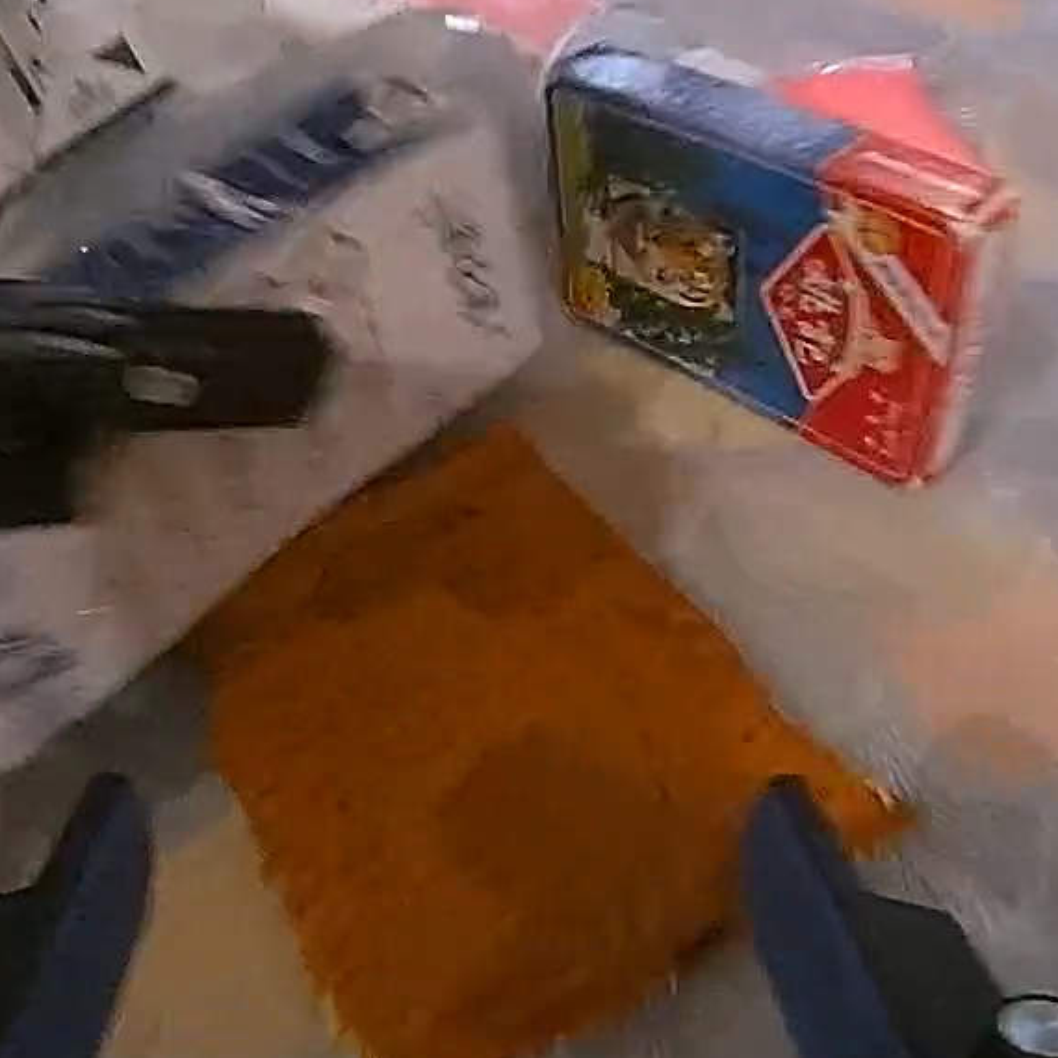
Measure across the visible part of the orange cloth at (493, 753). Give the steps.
Actual size: about 8.1 cm
Opposite edges: (280, 900), (702, 610)
Size in the image = sqrt((702 - 280)^2 + (900 - 610)^2) = 512 px
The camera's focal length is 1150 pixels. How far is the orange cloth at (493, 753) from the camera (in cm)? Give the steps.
Depth = focal length * actual size / size in the image = 1150 * 8.1 / 512 = 18.2 cm
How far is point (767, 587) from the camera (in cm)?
19.4
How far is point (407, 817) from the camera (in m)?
0.17
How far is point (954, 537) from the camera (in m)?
0.19
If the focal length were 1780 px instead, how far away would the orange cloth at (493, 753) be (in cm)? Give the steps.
Depth = focal length * actual size / size in the image = 1780 * 8.1 / 512 = 28.2 cm
